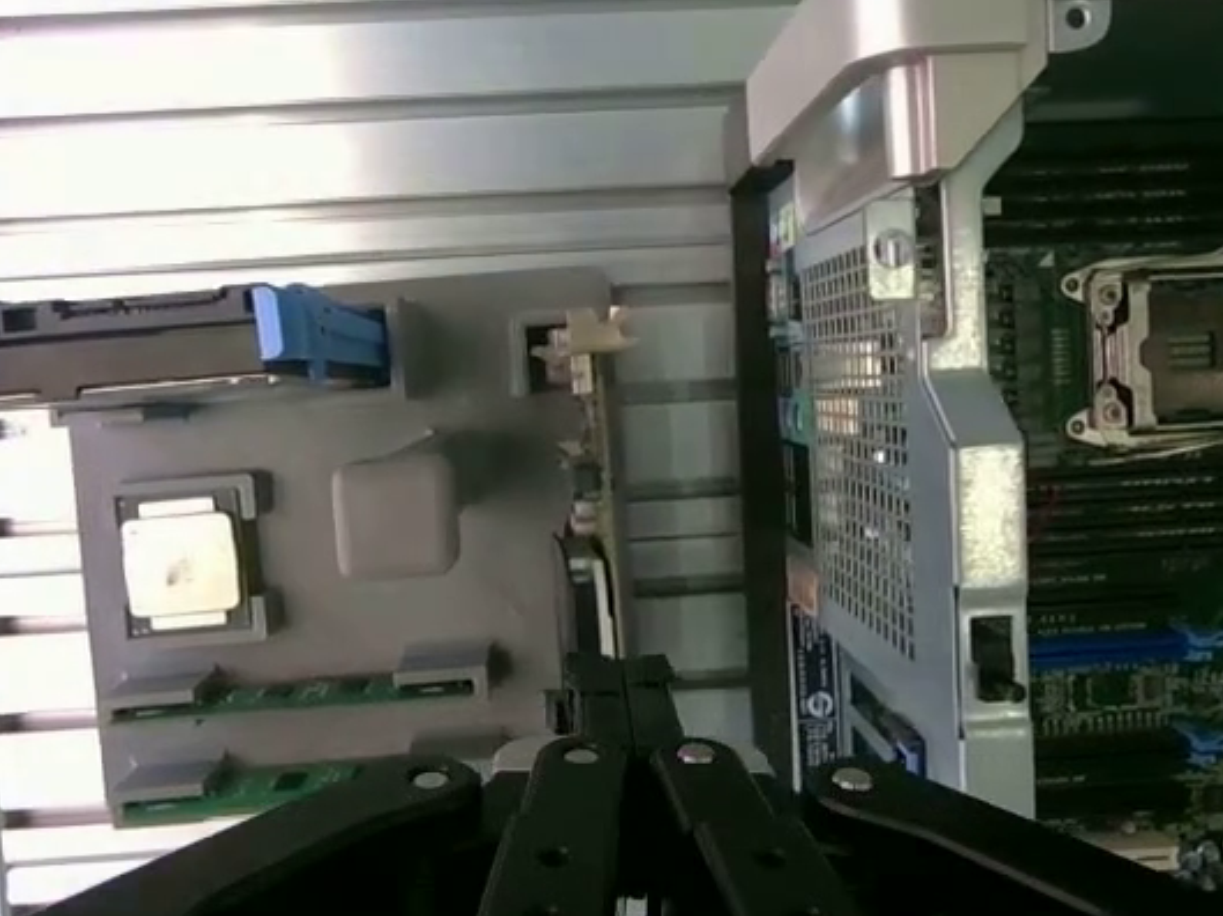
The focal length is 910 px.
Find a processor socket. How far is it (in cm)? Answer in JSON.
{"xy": [1191, 329], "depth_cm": 35.6}
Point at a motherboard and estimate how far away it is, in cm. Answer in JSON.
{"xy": [1154, 253], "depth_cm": 35.5}
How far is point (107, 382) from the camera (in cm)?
21.2
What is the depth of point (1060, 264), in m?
0.36
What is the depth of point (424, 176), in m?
0.37
